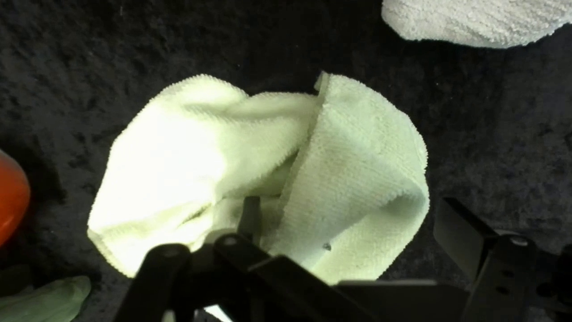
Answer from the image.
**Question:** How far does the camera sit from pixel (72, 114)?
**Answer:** 20.1 centimetres or so.

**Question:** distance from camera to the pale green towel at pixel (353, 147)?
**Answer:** It's about 14.2 centimetres away.

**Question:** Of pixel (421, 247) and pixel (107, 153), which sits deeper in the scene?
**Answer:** Pixel (421, 247) is more distant.

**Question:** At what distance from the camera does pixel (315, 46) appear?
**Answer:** Looks like 19.6 centimetres.

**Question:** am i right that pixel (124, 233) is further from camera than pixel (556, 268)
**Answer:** yep

